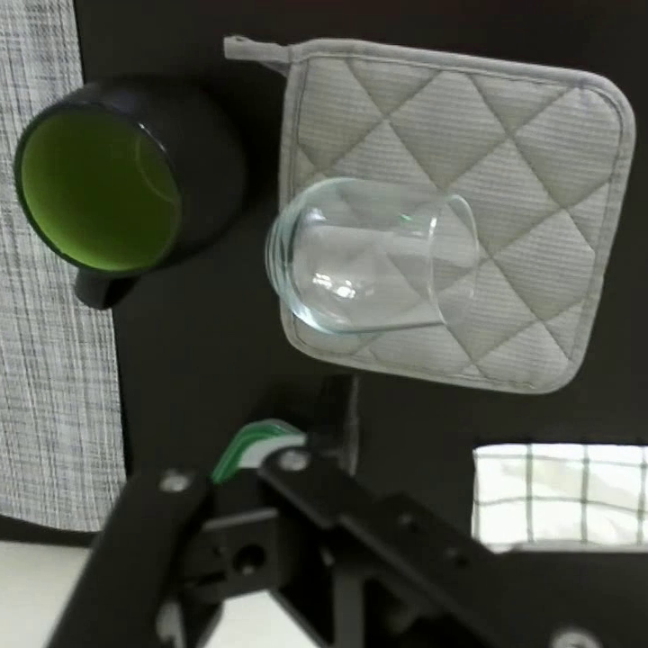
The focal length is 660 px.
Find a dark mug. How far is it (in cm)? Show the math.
Location: (126, 199)
Endpoints: (37, 232), (225, 115)
Apparent size = sqrt((225 - 37)^2 + (232 - 115)^2) = 221 px
Actual size: about 11.8 cm
Depth = focal length * actual size / apparent size = 660 * 11.8 / 221 = 35.2 cm
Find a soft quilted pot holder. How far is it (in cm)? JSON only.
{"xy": [510, 133], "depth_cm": 38.8}
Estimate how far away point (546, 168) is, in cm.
39.3
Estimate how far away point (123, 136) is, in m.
0.367
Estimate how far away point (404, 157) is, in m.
0.402
